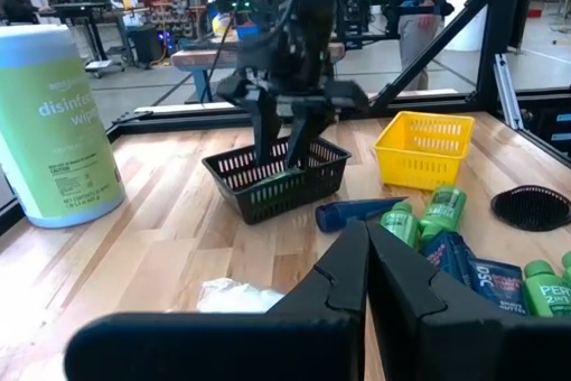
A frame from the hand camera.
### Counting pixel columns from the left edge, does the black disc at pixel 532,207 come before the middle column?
no

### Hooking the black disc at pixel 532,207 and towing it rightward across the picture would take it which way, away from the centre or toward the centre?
away from the centre

